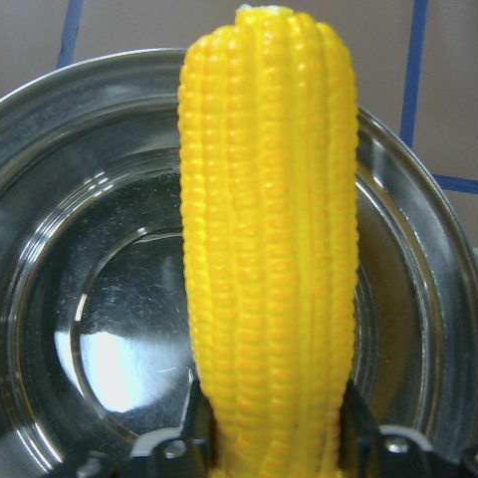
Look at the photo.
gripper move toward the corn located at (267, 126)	0.2 inches left, then 3.6 inches up, then 1.2 inches back
